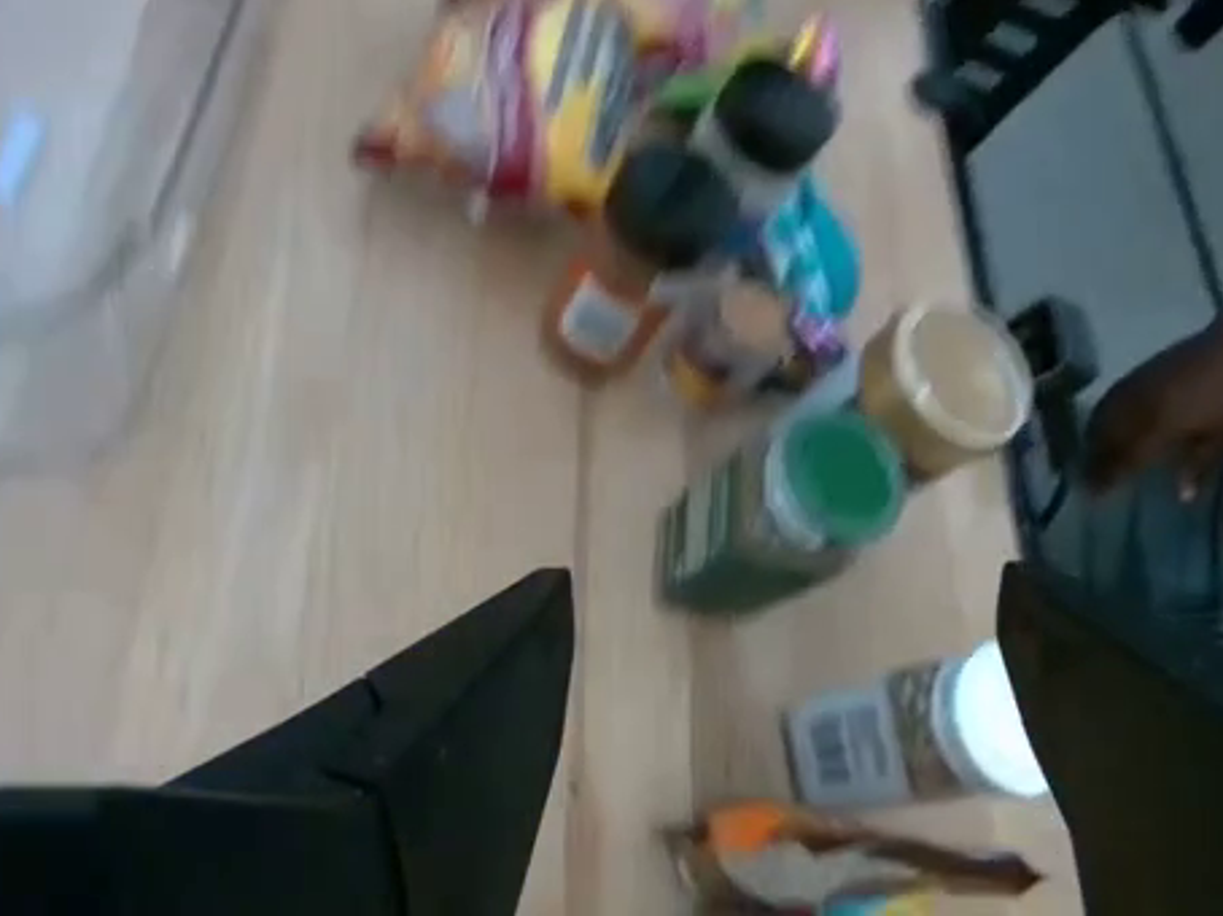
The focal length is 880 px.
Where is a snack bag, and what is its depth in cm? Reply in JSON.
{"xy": [510, 111], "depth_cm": 33.8}
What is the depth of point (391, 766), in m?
0.06
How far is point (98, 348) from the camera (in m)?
0.29
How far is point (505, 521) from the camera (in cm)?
32.4
